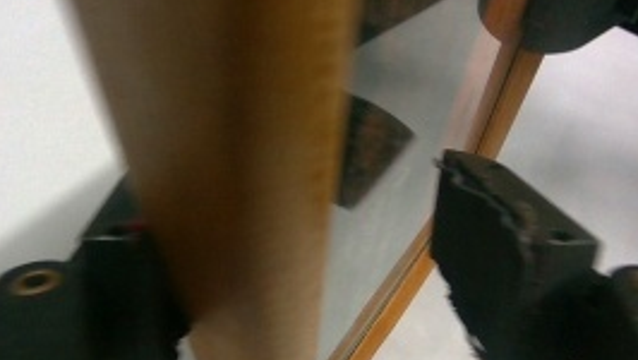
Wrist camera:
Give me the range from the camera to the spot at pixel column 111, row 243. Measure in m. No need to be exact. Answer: 0.07m
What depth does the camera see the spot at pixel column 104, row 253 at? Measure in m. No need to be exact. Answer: 0.07m
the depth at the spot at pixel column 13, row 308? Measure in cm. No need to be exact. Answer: 6cm
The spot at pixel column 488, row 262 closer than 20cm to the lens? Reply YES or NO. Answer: YES
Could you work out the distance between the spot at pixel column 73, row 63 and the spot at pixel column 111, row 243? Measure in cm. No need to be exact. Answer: 19cm
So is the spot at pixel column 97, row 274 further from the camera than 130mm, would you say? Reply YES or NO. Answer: NO
